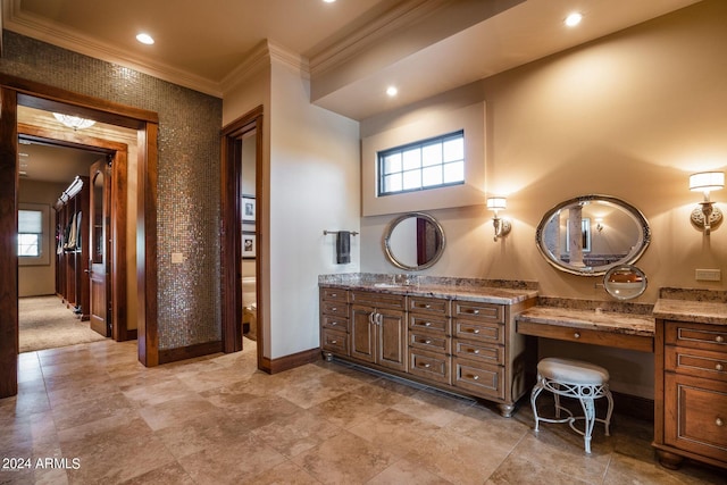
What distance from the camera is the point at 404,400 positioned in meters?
2.93

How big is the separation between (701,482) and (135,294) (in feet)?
20.0

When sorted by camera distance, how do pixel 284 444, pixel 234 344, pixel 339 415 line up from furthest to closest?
pixel 234 344, pixel 339 415, pixel 284 444

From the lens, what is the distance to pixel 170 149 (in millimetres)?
3992

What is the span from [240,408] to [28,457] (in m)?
1.24

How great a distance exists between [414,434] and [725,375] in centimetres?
177

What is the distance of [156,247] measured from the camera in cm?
385

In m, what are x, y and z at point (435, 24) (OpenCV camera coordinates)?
(0.59, -1.79, 2.84)

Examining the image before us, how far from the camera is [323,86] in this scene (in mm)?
3799

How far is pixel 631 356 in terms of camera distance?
8.72ft

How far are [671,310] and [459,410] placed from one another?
1.57 metres

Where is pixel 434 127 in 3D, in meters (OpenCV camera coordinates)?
(0.78, -1.26, 3.78)

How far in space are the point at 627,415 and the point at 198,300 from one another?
14.2 feet

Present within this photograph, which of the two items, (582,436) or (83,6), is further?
(83,6)

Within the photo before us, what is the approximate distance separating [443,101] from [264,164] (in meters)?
2.05

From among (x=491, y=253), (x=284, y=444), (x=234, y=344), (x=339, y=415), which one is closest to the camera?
(x=284, y=444)

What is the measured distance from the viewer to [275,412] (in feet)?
8.81

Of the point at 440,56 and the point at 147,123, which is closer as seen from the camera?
the point at 440,56

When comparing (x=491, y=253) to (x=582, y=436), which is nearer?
(x=582, y=436)

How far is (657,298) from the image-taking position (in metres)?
2.56

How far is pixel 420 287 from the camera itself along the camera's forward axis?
346cm

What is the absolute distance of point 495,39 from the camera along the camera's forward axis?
2.80m

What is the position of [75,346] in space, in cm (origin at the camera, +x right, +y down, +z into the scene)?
(-379, 137, 454)
